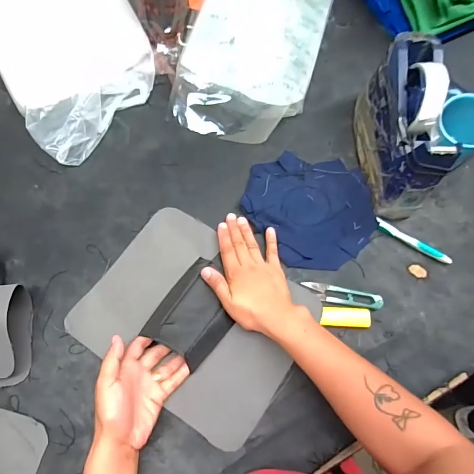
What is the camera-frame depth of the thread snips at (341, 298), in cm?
46.4
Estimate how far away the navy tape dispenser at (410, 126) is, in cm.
47.4
